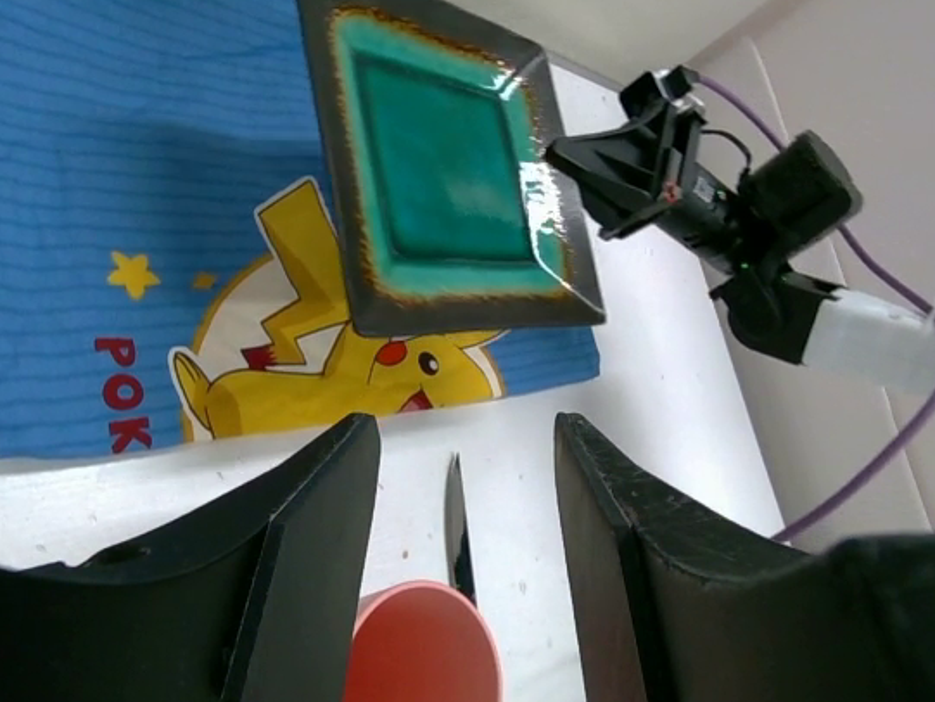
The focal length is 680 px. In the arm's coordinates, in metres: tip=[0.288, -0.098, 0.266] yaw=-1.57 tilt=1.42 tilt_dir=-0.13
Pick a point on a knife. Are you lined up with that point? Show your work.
Knife: at (458, 561)
Going straight down, the gripper lands at: (115, 573)
Offset right in the image ≈ 0.215 m
Offset up in the image ≈ 0.033 m
Image right, in the arm's axes = (cos(yaw), sin(yaw)) = (cos(-1.57), sin(-1.57)) = (0.001, -1.000)
Image up, in the arm's axes = (-sin(yaw), cos(yaw)) = (1.000, 0.001)
Move = offset right * image right + offset up * image up = 0.215 * (0.001, -1.000) + 0.033 * (1.000, 0.001) = (0.033, -0.215) m
Goal = tip + move = (0.288, -0.098) + (0.033, -0.215) = (0.321, -0.313) m
Distance to move = sqrt(0.033^2 + (-0.215)^2) = 0.218 m
Lined up (within 0.02 m)? 0.218 >= 0.02, so no
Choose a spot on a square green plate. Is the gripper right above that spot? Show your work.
Square green plate: at (462, 236)
Going straight down, the gripper lands at: (115, 573)
Offset right in the image ≈ 0.106 m
Offset up in the image ≈ 0.180 m
Image right, in the arm's axes = (cos(yaw), sin(yaw)) = (cos(-1.57), sin(-1.57)) = (0.001, -1.000)
Image up, in the arm's axes = (-sin(yaw), cos(yaw)) = (1.000, 0.001)
Move = offset right * image right + offset up * image up = 0.106 * (0.001, -1.000) + 0.180 * (1.000, 0.001) = (0.180, -0.106) m
Goal = tip + move = (0.288, -0.098) + (0.180, -0.106) = (0.468, -0.204) m
Distance to move = sqrt(0.180^2 + (-0.106)^2) = 0.209 m
Lined up (within 0.02 m)? 0.209 >= 0.02, so no
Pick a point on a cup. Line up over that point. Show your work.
Cup: at (424, 682)
Going straight down, the gripper lands at: (115, 573)
Offset right in the image ≈ 0.128 m
Offset up in the image ≈ -0.046 m
Image right, in the arm's axes = (cos(yaw), sin(yaw)) = (cos(-1.57), sin(-1.57)) = (0.001, -1.000)
Image up, in the arm's axes = (-sin(yaw), cos(yaw)) = (1.000, 0.001)
Move = offset right * image right + offset up * image up = 0.128 * (0.001, -1.000) + (-0.046) * (1.000, 0.001) = (-0.046, -0.128) m
Goal = tip + move = (0.288, -0.098) + (-0.046, -0.128) = (0.242, -0.226) m
Distance to move = sqrt((-0.046)^2 + (-0.128)^2) = 0.136 m
Already lined up (within 0.02 m)? 0.136 >= 0.02, so no
